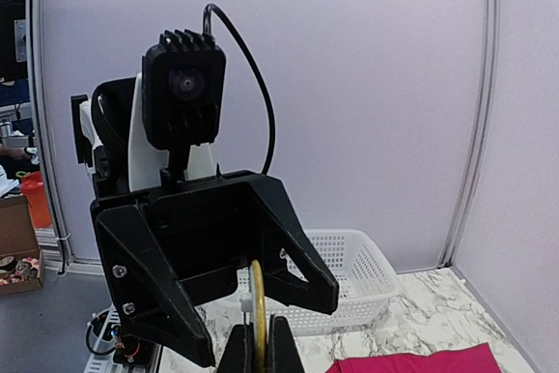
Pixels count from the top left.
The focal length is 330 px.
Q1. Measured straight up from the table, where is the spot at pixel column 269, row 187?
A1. Approximately 42.1 cm

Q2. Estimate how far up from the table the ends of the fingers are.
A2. Approximately 40.9 cm

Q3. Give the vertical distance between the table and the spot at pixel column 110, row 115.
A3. Approximately 44.7 cm

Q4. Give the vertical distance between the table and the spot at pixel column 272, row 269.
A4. Approximately 37.8 cm

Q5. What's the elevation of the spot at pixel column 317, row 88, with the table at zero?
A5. Approximately 42.2 cm

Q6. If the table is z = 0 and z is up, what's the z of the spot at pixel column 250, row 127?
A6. Approximately 33.8 cm

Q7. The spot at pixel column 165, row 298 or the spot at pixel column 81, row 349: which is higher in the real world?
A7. The spot at pixel column 165, row 298

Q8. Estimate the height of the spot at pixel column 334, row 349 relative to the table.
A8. Approximately 0.0 cm

